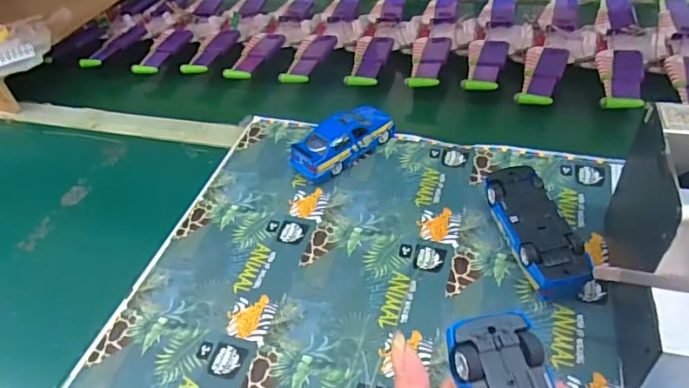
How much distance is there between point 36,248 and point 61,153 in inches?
6.06

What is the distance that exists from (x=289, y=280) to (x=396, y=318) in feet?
0.355

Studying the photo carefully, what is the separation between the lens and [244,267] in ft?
1.642

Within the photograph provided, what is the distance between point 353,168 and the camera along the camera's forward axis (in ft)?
1.933

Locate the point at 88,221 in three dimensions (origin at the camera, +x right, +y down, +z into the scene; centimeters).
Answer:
(-28.3, 3.0, 56.9)

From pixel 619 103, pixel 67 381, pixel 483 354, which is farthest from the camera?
pixel 619 103

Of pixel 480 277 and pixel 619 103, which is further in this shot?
pixel 619 103

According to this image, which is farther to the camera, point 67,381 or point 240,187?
point 240,187

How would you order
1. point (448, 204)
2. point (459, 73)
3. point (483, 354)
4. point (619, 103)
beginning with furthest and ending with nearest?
point (459, 73) → point (619, 103) → point (448, 204) → point (483, 354)

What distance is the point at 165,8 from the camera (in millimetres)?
903

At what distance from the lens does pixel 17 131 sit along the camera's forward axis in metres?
0.701

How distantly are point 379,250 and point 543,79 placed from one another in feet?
1.081

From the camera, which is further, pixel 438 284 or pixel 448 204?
pixel 448 204

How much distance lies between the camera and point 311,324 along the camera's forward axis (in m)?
0.450

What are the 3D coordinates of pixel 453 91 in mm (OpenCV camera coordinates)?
(150, -140, 707)

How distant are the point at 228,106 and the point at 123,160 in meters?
0.192

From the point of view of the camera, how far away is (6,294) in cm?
50.3

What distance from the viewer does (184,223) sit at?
55.0cm

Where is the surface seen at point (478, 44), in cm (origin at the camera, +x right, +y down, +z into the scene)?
(18.6, -20.6, 71.1)

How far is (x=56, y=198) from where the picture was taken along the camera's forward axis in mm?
588

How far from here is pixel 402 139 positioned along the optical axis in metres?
0.616

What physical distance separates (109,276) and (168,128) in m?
0.233

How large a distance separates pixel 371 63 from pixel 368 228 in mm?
281
